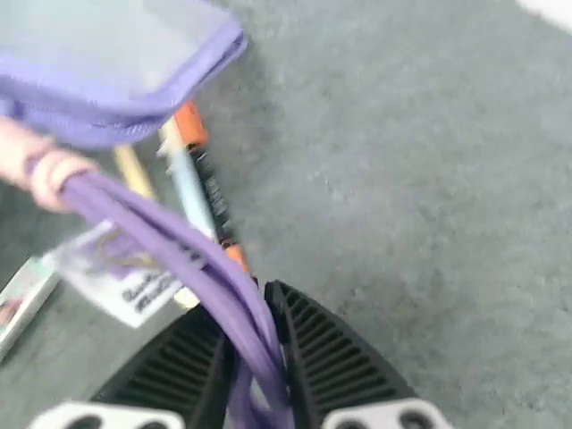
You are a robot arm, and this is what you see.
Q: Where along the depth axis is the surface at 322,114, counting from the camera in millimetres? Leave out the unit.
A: 309
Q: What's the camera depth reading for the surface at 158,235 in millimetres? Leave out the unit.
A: 104
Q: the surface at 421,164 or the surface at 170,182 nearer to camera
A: surface at 170,182
